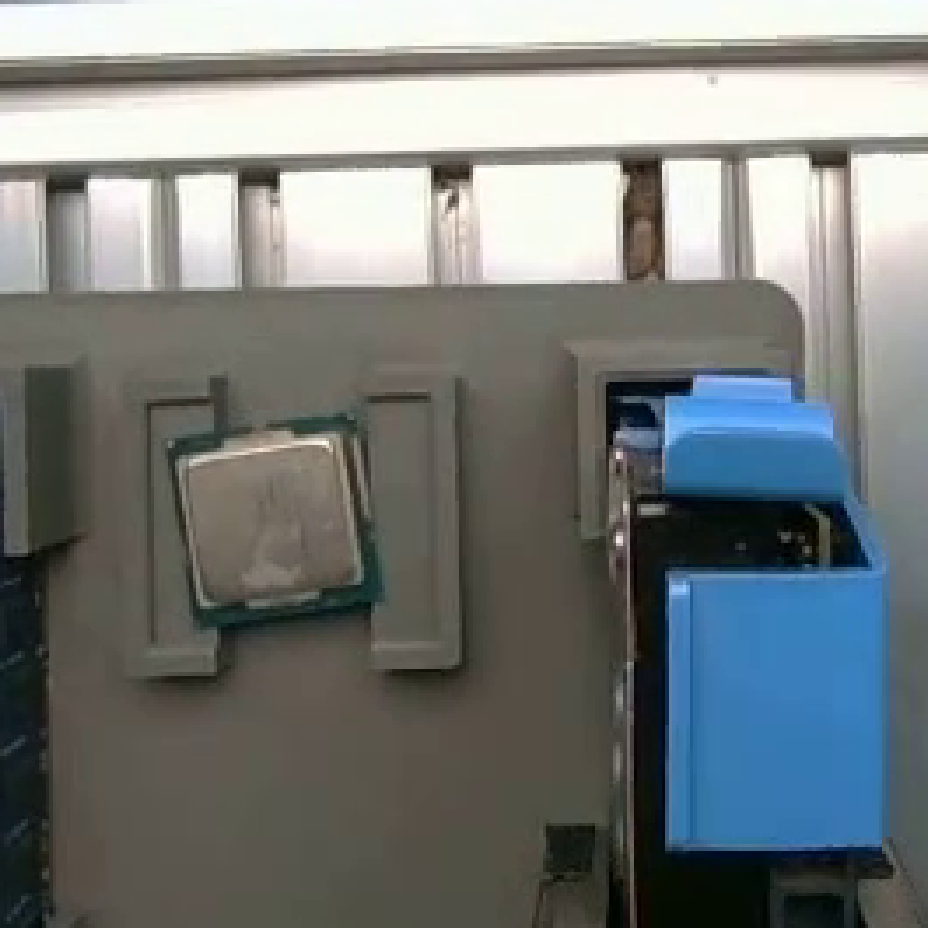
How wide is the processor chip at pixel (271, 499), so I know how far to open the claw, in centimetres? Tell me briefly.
Around 3.6 centimeters across.
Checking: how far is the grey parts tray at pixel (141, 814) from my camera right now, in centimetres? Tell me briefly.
I'd say 28.2 centimeters.
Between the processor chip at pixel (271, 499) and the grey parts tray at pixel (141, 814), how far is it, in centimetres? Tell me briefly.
7.4 centimeters
